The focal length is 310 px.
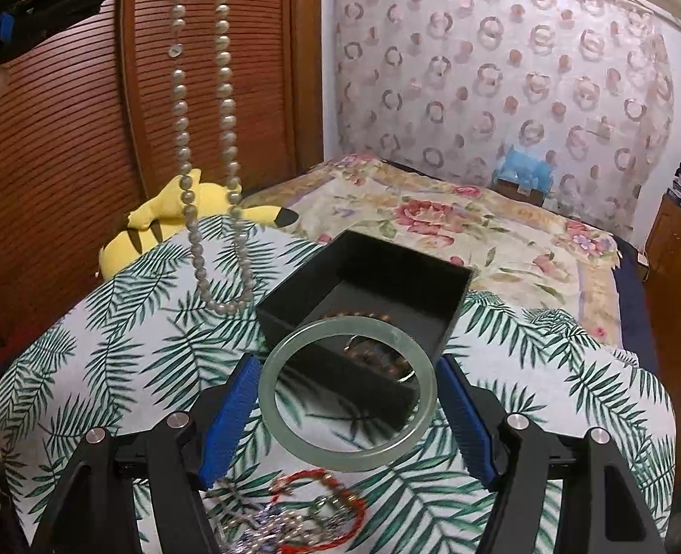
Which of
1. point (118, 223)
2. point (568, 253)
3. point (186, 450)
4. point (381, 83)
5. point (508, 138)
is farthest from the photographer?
point (381, 83)

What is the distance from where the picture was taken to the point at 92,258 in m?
0.73

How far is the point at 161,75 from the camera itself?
0.68 metres

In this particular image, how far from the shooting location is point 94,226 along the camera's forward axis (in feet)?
2.34

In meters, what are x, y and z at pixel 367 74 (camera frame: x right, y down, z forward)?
(0.178, -1.417, 1.810)

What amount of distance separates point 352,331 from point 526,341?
205 millimetres

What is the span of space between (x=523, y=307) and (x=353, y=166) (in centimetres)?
98.8

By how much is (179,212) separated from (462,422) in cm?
72.5

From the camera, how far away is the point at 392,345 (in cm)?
13.3

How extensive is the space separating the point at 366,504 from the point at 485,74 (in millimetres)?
2045

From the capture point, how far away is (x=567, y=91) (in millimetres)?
1160

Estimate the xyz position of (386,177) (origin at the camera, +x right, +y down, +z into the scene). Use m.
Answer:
(0.207, -0.448, 1.319)

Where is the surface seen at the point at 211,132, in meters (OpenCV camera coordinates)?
(-0.463, -0.518, 0.941)

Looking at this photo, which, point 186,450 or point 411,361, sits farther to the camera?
point 411,361

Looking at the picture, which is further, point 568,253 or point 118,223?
point 568,253

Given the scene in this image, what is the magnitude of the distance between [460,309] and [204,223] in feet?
1.30

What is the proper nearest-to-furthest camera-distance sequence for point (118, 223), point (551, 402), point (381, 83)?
1. point (551, 402)
2. point (118, 223)
3. point (381, 83)

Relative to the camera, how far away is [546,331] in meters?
0.25

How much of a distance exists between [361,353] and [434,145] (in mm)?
1973

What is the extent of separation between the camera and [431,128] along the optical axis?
70.87 inches

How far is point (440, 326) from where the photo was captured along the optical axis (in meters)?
0.27

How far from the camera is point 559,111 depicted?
4.145 ft

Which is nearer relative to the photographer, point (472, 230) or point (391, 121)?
point (472, 230)
